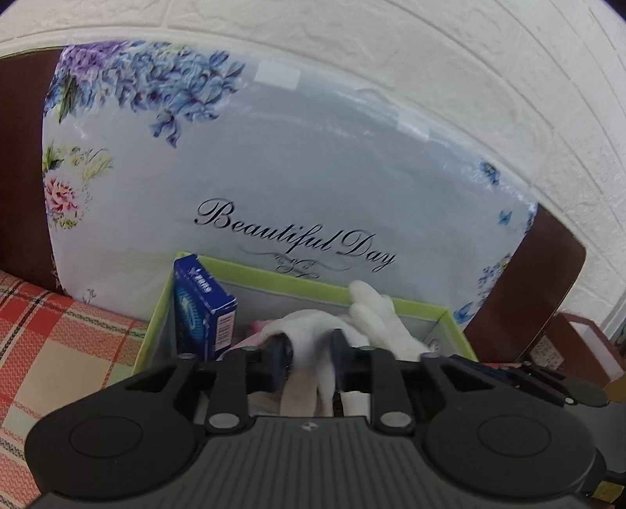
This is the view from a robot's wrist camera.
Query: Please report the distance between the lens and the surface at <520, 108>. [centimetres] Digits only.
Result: 20.5
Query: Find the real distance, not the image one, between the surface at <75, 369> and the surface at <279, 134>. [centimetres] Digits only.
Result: 26.2
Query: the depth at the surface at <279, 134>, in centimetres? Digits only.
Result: 18.9
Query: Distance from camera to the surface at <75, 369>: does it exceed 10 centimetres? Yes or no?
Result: yes
